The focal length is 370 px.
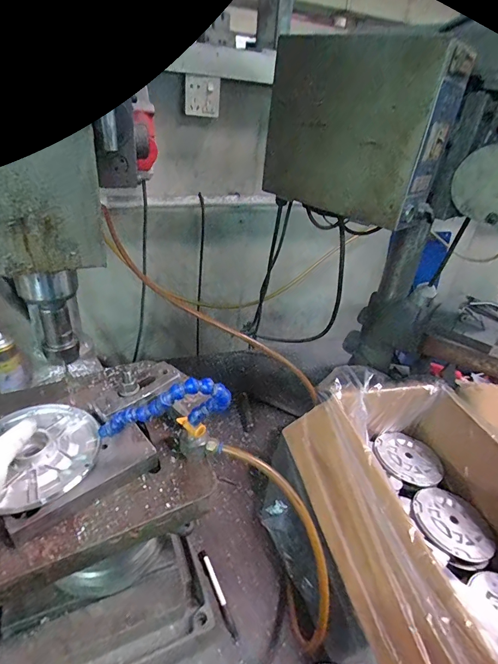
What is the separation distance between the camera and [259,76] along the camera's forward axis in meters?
0.881

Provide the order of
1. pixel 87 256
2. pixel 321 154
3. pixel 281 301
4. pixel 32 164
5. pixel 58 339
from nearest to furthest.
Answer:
1. pixel 32 164
2. pixel 87 256
3. pixel 58 339
4. pixel 321 154
5. pixel 281 301

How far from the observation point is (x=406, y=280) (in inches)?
35.04

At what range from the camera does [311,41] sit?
0.594 meters

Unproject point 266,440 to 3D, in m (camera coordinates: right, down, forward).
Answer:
(0.043, 0.264, 0.902)

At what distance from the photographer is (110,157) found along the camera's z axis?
1.005ft

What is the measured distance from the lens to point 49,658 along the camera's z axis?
1.546 feet

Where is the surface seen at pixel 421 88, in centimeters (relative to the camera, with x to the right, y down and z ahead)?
(23.9, -33.8, 51.2)

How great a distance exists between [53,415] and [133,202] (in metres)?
0.691

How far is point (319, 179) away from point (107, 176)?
472 mm

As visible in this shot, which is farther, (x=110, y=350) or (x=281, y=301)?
(x=281, y=301)

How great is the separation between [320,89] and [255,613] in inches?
33.70

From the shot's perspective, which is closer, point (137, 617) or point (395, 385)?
point (137, 617)

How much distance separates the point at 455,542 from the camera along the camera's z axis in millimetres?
623

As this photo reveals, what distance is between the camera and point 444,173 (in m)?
0.647

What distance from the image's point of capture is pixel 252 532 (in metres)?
0.700

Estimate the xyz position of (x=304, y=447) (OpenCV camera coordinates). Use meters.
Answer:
(0.102, 0.212, 0.678)

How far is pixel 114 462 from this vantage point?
412mm

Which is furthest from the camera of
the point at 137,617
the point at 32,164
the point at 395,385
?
the point at 395,385

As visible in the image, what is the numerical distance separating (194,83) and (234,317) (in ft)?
2.262

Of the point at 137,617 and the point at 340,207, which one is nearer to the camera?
the point at 137,617

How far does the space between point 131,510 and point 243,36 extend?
5.056 feet

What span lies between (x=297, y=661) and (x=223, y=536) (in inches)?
8.44
